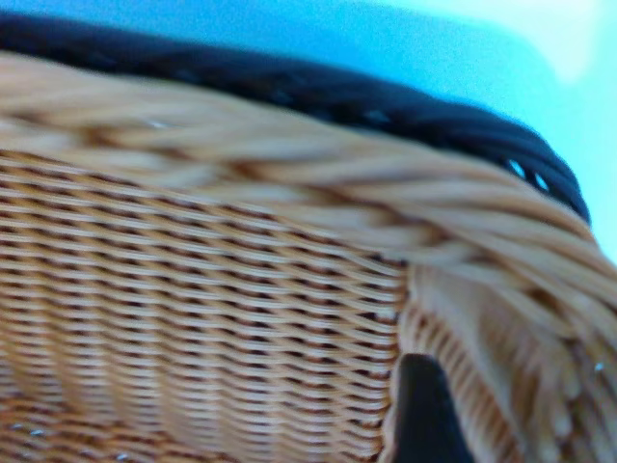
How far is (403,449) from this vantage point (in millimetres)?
90

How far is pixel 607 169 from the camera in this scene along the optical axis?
0.214 metres

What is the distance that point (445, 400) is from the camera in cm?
10.2

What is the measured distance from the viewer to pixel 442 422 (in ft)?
0.321

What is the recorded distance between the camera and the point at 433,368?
4.50 inches
